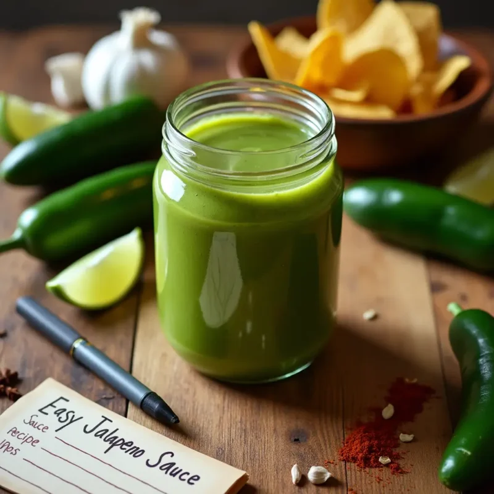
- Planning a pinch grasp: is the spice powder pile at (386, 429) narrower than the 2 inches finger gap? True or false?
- True
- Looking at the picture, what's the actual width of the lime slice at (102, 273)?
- Approx. 1.0 inches
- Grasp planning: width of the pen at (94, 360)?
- Approx. 0.4 inches
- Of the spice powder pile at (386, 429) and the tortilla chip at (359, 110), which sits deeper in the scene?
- The tortilla chip
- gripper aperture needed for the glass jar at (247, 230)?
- Approx. 2.9 inches
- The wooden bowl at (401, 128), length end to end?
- Approx. 5.2 inches
